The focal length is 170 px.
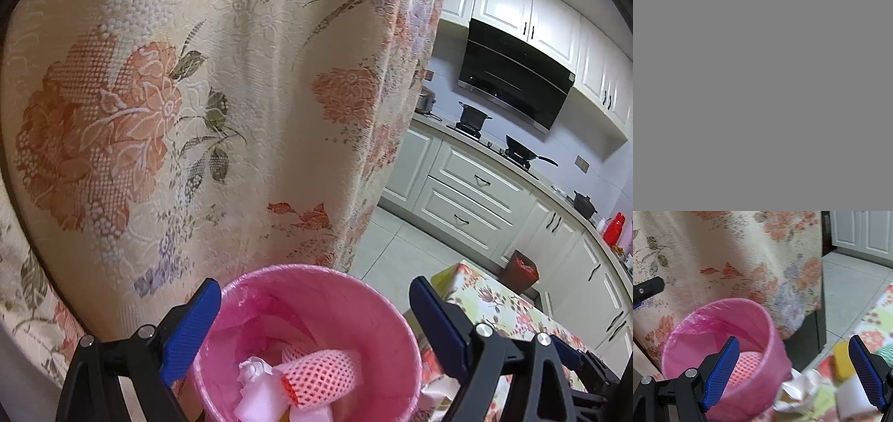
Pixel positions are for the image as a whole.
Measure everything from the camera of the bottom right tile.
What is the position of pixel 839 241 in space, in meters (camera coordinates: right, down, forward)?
(0.838, -0.838, 1.642)

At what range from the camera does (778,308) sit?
0.48 metres

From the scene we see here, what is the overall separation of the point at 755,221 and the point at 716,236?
101 millimetres

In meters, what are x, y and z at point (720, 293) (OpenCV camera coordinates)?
(-0.106, -0.054, 0.408)

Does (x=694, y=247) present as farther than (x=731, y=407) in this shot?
Yes

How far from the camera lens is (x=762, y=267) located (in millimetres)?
393

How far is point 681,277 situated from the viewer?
0.34 meters

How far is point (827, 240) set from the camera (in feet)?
6.02

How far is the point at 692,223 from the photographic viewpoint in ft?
0.96

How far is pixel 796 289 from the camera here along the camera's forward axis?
0.54 meters

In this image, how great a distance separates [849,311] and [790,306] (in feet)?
2.61

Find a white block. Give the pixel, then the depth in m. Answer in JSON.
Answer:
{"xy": [851, 400], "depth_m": 0.182}

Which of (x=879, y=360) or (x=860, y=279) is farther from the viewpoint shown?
(x=860, y=279)

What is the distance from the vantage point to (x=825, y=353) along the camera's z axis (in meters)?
0.95

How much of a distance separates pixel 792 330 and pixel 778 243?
0.906ft

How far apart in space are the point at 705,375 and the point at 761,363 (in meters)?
0.16

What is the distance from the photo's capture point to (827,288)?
4.522 feet

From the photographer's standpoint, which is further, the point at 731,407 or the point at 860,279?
the point at 860,279

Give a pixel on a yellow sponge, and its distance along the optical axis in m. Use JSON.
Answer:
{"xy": [842, 361], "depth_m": 0.243}
